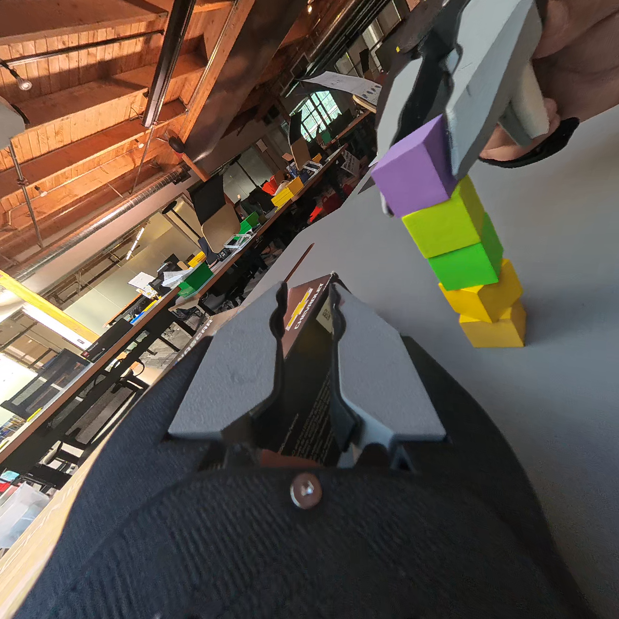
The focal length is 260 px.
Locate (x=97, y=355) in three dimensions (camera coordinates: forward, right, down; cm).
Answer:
(137.3, -112.2, 24.3)

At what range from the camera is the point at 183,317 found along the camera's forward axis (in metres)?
3.783

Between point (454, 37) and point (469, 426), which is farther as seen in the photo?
point (454, 37)

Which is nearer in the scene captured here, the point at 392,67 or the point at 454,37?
the point at 454,37

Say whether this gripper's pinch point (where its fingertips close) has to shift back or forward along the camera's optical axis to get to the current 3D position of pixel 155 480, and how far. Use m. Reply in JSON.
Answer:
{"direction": "back", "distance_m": 0.098}

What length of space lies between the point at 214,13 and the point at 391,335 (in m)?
6.721

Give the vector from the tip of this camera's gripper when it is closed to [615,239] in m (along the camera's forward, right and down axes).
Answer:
(0.003, 0.183, -0.027)

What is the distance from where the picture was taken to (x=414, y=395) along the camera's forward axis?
73 millimetres

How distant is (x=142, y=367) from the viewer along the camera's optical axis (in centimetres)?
498.4

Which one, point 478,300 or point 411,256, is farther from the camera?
point 411,256

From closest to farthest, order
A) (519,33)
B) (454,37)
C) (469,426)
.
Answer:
(469,426) < (519,33) < (454,37)

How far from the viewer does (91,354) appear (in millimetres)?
1357

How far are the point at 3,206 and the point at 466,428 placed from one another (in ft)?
23.044

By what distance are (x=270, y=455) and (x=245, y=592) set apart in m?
0.107

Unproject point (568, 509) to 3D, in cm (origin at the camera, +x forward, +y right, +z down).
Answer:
(9.6, 9.6, 7.4)

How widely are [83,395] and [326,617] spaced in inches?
71.26

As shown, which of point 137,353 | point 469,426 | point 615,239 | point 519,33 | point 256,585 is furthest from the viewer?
point 137,353

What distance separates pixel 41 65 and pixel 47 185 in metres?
2.467

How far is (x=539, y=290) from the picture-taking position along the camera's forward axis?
164 millimetres

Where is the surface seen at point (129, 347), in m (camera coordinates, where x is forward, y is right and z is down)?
(1.600, -1.109, 0.231)

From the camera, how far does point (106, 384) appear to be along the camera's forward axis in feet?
4.496

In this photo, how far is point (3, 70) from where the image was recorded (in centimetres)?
275.9

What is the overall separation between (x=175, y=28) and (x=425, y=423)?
17.442ft

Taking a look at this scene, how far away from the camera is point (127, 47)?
3.692m

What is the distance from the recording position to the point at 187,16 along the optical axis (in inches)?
130.88

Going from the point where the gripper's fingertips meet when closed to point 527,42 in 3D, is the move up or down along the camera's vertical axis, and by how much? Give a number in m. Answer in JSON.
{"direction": "up", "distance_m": 0.085}

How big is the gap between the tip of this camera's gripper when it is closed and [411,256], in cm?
18.4
